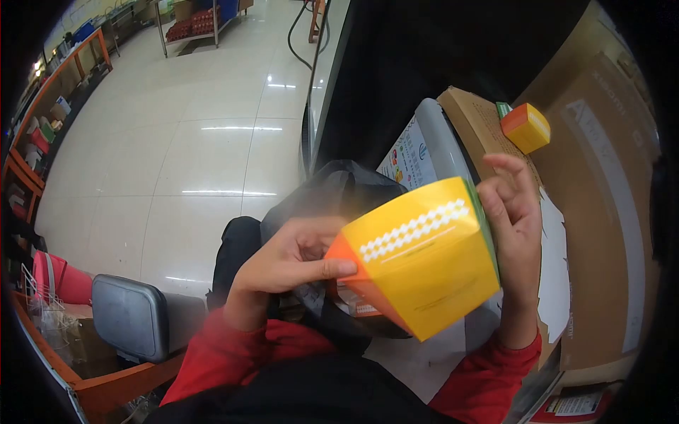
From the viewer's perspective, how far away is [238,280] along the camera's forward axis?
20.3 cm

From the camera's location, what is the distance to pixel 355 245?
0.567 feet

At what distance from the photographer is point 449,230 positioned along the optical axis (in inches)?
5.01

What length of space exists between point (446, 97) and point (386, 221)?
43.5 centimetres

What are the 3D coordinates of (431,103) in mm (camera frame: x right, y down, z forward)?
(231, -255, 440)

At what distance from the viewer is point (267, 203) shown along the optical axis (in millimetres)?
1133

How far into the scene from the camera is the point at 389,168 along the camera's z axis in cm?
63.6

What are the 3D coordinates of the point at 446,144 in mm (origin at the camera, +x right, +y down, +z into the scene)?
(233, -139, 400)

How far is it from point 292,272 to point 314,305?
0.476ft

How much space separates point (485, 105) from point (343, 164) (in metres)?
0.420

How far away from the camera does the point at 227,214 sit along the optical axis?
1.051 metres

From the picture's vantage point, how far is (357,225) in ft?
0.564

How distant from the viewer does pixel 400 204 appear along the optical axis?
6.07 inches

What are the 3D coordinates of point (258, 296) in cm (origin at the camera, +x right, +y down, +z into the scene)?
(-8.6, 9.6, 22.0)

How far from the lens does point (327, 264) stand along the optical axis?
0.575 feet
